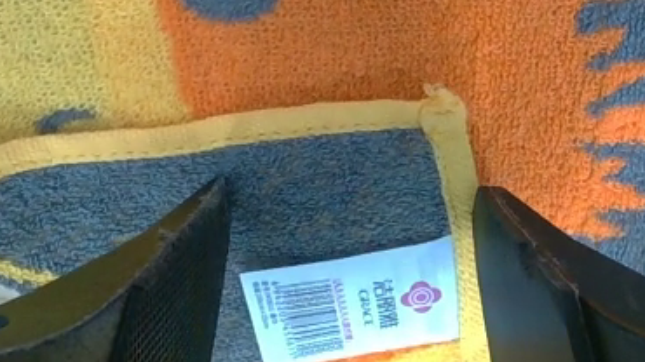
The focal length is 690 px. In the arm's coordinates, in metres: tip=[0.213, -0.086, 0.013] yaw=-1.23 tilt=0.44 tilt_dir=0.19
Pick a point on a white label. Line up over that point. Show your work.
White label: pixel (377, 301)
Spot straight below the gripper: (357, 199)
Error right in the image ≈ 0.004 m
Error up in the image ≈ -0.028 m
Image right, in the arm's axes = (cos(yaw), sin(yaw)) = (cos(-1.23), sin(-1.23)) = (0.334, -0.942)
Image up, in the arm's axes = (-sin(yaw), cos(yaw)) = (0.942, 0.334)
Move = error right × image right + error up × image up = 0.004 × (0.334, -0.942) + (-0.028) × (0.942, 0.334) = (-0.025, -0.013) m
New position = tip + move = (0.213, -0.086) + (-0.025, -0.013) = (0.188, -0.099) m
Distance to move = √((-0.025)² + (-0.013)²) = 0.028 m
Lined up before moving (within 0.02 m)? 0.028 ≥ 0.02, so no
